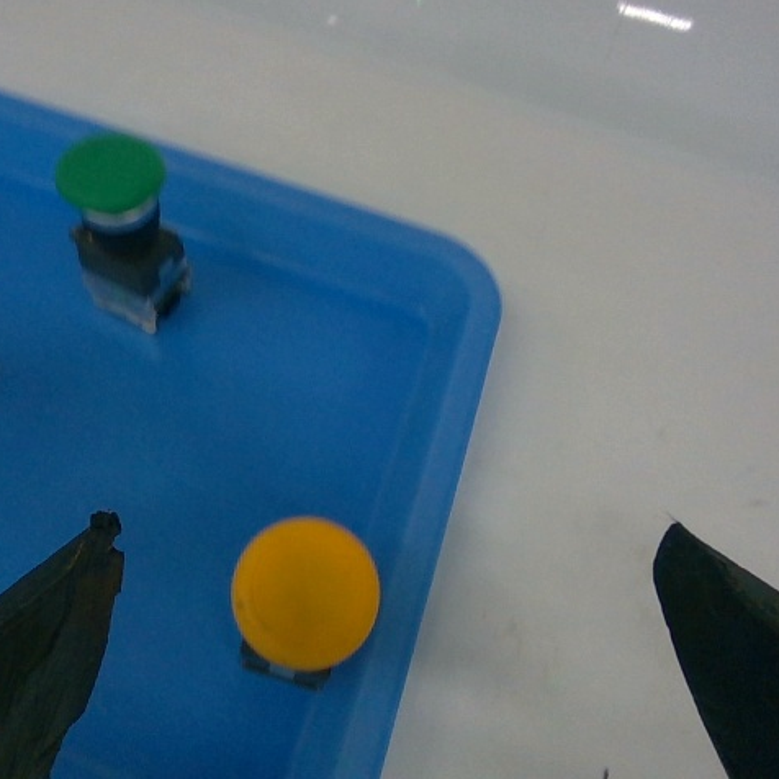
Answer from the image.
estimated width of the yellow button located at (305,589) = 3.7 centimetres
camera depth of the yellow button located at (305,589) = 16.8 centimetres
